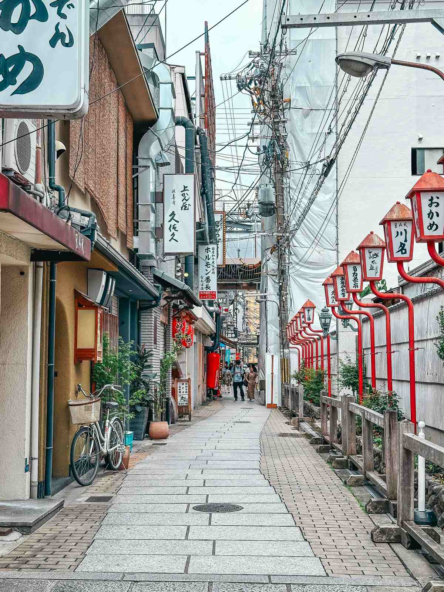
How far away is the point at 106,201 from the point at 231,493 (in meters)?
5.92

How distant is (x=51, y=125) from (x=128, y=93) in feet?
20.4

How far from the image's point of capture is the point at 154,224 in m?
17.0

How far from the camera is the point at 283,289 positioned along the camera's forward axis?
29.2 m

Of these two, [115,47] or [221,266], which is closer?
[115,47]

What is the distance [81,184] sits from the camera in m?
10.7

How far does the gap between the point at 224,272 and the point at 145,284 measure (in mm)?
30373

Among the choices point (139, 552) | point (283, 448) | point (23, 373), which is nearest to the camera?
point (139, 552)

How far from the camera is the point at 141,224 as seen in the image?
1580 cm

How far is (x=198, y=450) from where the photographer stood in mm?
14414

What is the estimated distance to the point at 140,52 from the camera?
15.4 meters

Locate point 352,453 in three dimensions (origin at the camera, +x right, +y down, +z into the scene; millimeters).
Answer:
(2175, 2618, 11336)

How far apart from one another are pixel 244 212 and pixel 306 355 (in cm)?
1348

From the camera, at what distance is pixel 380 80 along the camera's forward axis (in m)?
34.2

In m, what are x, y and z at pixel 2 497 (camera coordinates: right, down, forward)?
(-2.77, 2.54, 8.62)

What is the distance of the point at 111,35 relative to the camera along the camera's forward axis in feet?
40.8

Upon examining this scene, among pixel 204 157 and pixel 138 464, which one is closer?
pixel 138 464

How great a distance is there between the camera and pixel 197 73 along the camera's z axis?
110 ft

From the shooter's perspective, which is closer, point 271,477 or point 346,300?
point 271,477

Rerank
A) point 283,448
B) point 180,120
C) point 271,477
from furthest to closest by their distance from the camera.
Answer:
point 180,120, point 283,448, point 271,477

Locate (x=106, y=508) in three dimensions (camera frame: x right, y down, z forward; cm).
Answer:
(-147, 271, 870)

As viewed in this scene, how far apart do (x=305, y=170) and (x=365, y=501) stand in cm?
2526

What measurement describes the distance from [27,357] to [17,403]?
0.60 metres
